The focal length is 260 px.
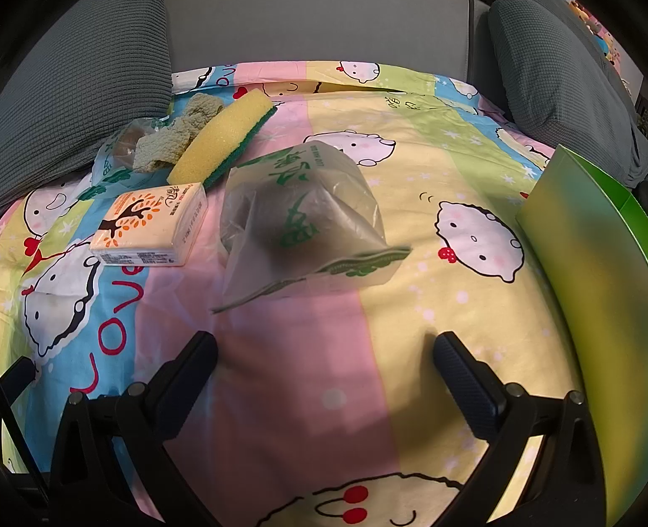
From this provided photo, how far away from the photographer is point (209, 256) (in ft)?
0.434

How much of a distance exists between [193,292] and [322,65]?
0.411 meters

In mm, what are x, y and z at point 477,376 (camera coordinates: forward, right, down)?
(67, 50, 37)

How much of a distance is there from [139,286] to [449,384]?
0.532 feet

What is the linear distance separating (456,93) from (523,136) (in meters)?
0.157

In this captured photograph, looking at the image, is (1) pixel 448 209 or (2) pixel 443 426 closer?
(2) pixel 443 426

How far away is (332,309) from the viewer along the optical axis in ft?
0.377

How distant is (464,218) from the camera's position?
0.504 feet

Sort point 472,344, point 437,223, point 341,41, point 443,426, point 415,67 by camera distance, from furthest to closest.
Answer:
point 415,67 > point 341,41 > point 437,223 > point 472,344 > point 443,426

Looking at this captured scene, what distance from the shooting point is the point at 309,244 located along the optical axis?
80 mm

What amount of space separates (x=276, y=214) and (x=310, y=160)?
2.7 cm

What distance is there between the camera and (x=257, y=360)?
0.328 feet

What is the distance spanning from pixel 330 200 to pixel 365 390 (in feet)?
0.241

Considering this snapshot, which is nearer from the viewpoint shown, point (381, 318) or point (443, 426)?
point (443, 426)

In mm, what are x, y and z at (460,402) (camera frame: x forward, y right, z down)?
(73, 49, 50)

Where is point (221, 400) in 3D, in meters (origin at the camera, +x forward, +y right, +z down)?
(0.089, -0.042, 0.056)

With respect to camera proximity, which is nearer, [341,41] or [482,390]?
[482,390]

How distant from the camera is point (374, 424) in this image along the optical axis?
0.278 ft

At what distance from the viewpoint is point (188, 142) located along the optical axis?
0.143 metres

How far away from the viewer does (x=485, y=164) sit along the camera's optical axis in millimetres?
205

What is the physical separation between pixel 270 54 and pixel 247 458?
0.498 metres

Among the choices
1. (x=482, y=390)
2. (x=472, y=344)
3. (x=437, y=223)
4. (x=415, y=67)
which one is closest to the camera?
(x=482, y=390)

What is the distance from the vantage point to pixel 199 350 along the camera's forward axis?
8.7 centimetres
